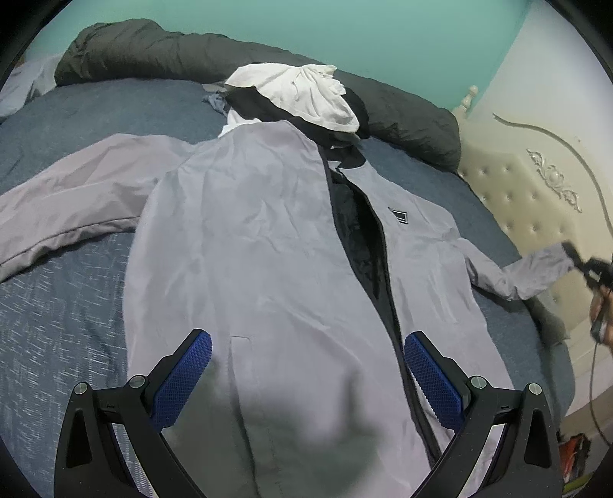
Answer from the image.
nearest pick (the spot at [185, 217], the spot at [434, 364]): the spot at [434, 364]
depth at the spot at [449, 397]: 6.2 cm
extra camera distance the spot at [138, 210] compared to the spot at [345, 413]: 2.4 cm
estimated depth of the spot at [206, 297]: 16.5 cm
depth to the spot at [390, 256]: 28.5 cm
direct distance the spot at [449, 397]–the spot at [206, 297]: 16.4 cm
